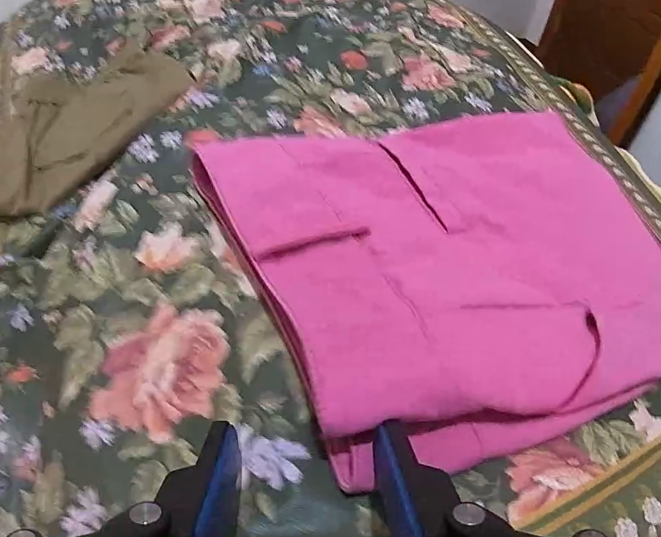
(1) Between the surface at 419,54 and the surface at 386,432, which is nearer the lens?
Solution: The surface at 386,432
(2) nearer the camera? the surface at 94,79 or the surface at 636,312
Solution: The surface at 636,312
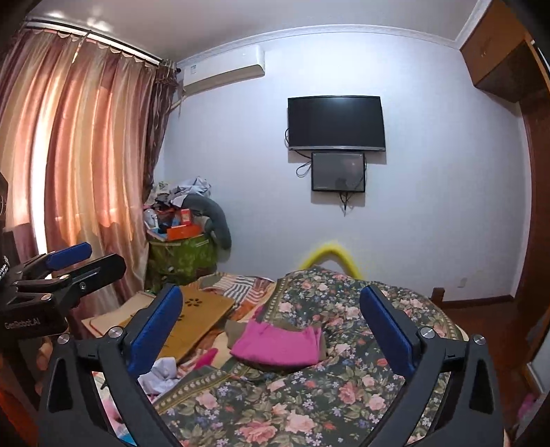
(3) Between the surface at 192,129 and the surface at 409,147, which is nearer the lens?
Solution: The surface at 409,147
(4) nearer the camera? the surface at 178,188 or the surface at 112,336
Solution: The surface at 112,336
